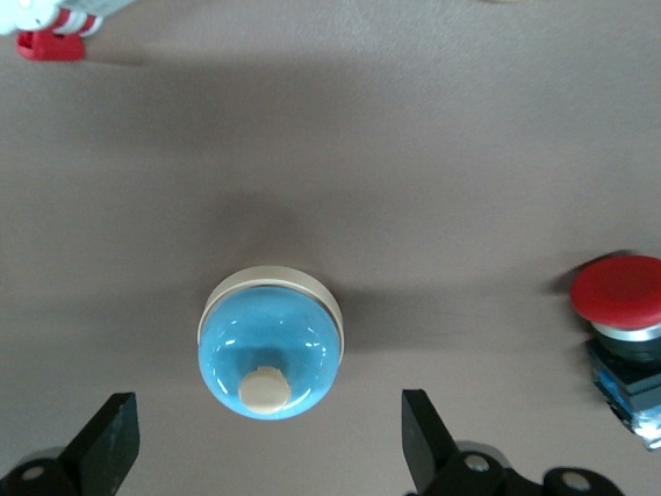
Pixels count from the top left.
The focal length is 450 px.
If the photo were rotated 180 degrees, would the red push button at (625, 326) be to the right or left of the blue bell at (271, 357)?
Left.
To help a person at the camera spot the blue bell at (271, 357), should I tell them it's right or left of the red push button at (625, 326)?
Left.
